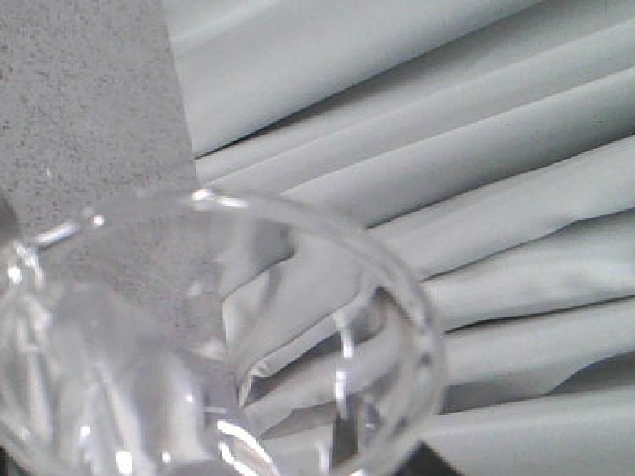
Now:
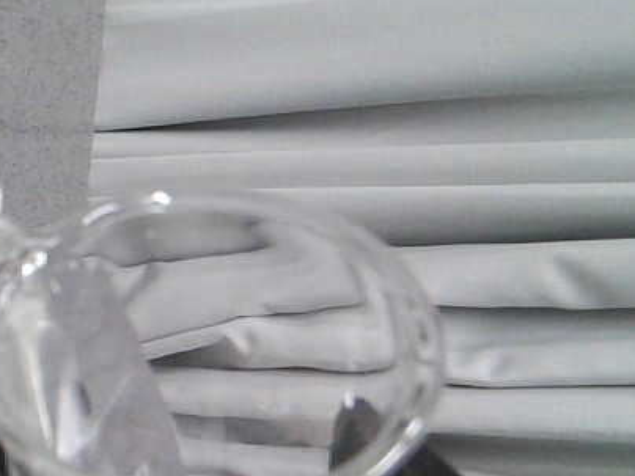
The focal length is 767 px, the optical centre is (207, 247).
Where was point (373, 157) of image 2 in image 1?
[475, 90]
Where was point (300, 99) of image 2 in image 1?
[382, 58]
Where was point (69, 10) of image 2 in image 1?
[136, 55]
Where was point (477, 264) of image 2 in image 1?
[623, 162]
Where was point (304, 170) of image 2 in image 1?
[407, 126]
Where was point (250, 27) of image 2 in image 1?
[310, 7]
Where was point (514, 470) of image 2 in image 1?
out of view
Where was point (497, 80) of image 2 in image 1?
out of view
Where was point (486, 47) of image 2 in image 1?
out of view
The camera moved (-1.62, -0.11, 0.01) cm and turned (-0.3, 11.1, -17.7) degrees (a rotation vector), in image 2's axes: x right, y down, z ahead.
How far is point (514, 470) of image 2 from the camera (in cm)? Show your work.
Match in image 1: out of view, so can't triangulate
Estimated depth: about 50.0 cm
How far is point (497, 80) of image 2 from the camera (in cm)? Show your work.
Match in image 1: out of view, so can't triangulate
Estimated depth: about 55.6 cm
